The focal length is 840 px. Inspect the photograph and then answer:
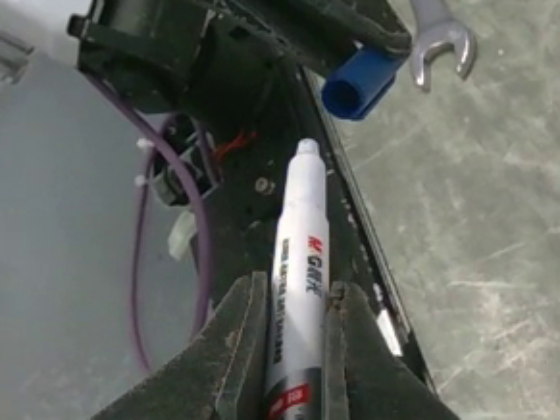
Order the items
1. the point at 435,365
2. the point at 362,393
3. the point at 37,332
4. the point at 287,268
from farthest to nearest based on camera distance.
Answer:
the point at 37,332 → the point at 435,365 → the point at 287,268 → the point at 362,393

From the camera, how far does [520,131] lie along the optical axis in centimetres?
45.3

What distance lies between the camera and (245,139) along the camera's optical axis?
584mm

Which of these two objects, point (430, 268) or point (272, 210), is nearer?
point (430, 268)

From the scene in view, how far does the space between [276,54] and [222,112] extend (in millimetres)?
65

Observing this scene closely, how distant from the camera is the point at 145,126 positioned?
0.53 meters

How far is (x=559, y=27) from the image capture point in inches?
18.08

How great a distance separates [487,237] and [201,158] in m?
0.23

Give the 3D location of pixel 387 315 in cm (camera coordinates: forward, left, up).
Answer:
(47.5, -6.2, -6.0)

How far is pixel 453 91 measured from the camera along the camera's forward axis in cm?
49.4

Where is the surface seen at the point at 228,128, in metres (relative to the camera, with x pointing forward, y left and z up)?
(0.579, 0.035, 0.056)

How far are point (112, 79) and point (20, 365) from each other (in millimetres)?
293

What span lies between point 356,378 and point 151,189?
568mm

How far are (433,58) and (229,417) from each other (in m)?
0.45

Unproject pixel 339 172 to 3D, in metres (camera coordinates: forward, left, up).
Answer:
(0.534, -0.039, 0.024)

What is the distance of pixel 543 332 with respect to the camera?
16.11 inches

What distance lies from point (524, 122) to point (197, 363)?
38.9 centimetres

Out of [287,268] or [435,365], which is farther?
[435,365]

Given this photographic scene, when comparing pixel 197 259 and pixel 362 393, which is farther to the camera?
pixel 197 259

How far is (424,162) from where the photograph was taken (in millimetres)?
492

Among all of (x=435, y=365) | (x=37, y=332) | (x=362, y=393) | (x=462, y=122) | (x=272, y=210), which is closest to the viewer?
(x=362, y=393)

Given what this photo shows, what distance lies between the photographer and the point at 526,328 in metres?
0.42

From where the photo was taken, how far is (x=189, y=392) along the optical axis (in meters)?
0.09
